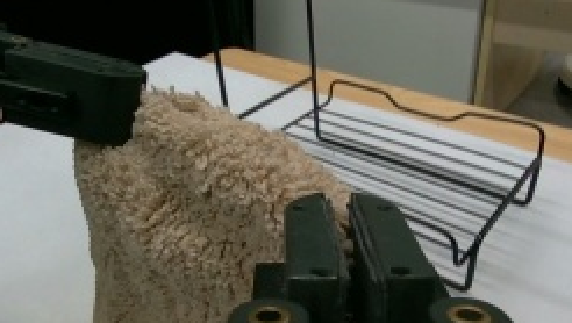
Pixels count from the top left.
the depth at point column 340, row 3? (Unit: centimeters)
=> 172.6 centimeters
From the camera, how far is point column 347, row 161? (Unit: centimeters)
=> 44.6 centimeters
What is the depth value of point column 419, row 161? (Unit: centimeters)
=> 43.5 centimeters
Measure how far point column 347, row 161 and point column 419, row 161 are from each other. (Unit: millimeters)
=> 62 millimeters
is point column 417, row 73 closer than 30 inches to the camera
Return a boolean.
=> false
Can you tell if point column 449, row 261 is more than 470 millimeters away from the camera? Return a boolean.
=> false
